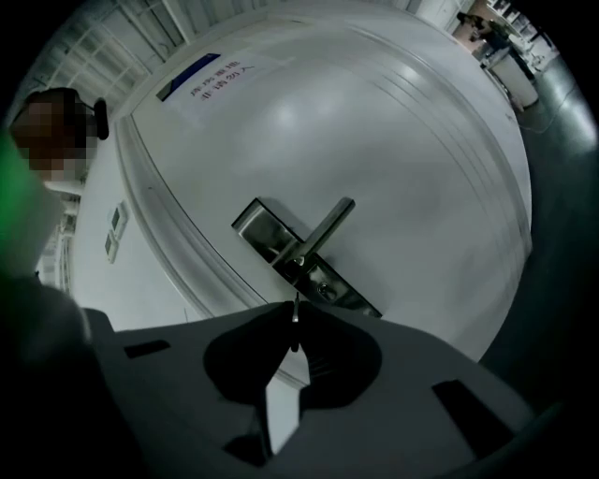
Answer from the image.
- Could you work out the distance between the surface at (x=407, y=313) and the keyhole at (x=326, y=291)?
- Approximately 19.5 cm.
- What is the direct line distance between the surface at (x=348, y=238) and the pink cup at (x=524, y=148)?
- I can't see the pink cup here.
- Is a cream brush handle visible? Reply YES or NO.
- NO.
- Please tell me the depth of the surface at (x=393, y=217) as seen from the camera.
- Approximately 24.0 cm.
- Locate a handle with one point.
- (x=324, y=232)
